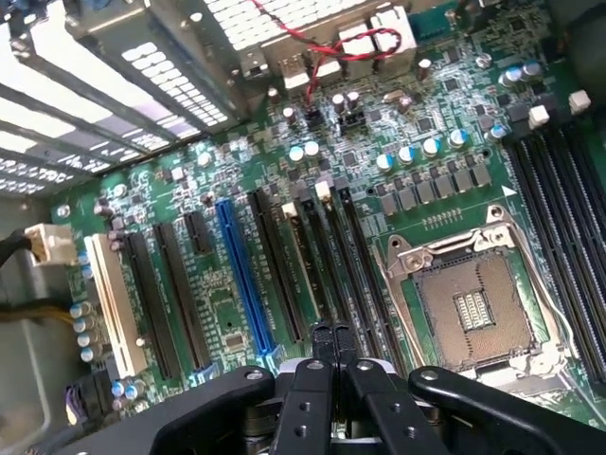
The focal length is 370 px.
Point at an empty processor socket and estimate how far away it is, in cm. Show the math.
Location: (473, 303)
Opposite edges: (457, 261), (491, 363)
Apparent span = sqrt((491 - 457)^2 + (363 - 261)^2) = 108 px
True span ≈ 5.7 cm
Depth = focal length * true span / apparent span = 370 * 5.7 / 108 = 19.5 cm
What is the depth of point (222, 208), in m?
0.215
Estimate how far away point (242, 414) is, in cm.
9.6
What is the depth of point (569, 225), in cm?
19.3
